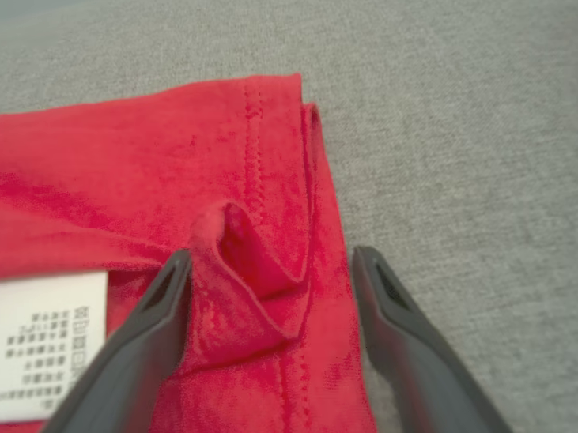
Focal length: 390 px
I want to know how far pixel (483, 96) is from the camera. Answer in a sentence. The camera depth at pixel (483, 96) is 5.2 inches.
How far off is the white label at (39, 344) from the garment at (30, 182)? Answer in a sentence. The white label at (39, 344) lies at a distance from the garment at (30, 182) of about 2.1 inches.
Is the garment at (30, 182) out past 7.7 inches from the camera? (yes/no) no
Which object has the greater depth, pixel (576, 189) or the white label at (39, 344)? Answer in a sentence. Of the two, pixel (576, 189) and the white label at (39, 344), the farther is pixel (576, 189).
camera to pixel (408, 62) distance pls
Answer in a sentence. Measured from the camera, pixel (408, 62) is 5.8 inches away.
